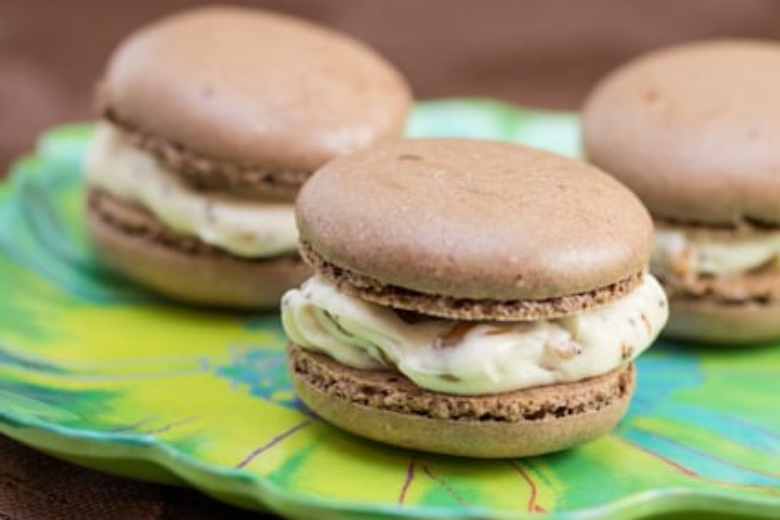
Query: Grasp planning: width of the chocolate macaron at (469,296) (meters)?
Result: Looks like 0.047 metres.
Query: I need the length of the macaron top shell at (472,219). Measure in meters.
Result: 0.045 metres.
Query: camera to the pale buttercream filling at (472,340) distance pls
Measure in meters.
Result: Looks like 0.356 metres.
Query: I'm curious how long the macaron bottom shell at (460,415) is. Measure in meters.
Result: It's about 0.041 metres long.
